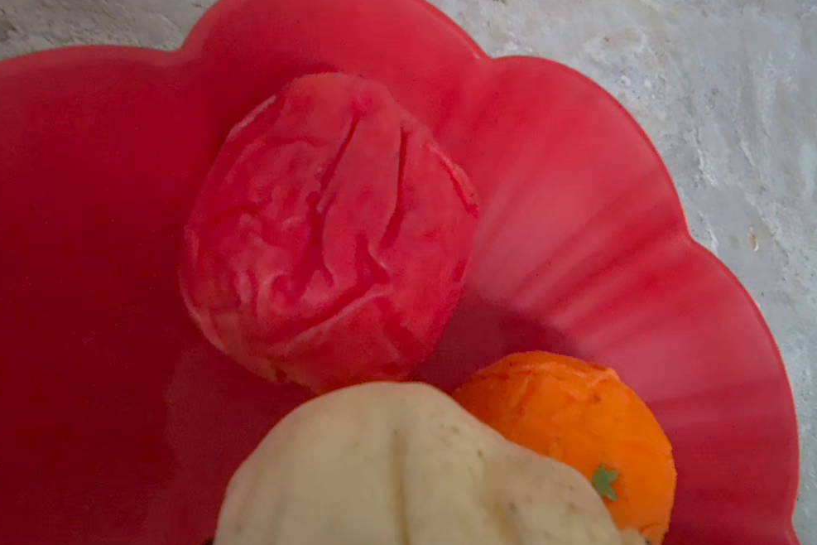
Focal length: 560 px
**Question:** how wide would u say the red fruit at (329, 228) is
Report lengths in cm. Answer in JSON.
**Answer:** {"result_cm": 6.3}

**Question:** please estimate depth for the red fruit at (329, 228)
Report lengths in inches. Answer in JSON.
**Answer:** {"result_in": 4.6}

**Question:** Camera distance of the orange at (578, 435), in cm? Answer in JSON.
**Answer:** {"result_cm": 12.4}

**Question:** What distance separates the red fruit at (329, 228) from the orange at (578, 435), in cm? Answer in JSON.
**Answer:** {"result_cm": 6.9}

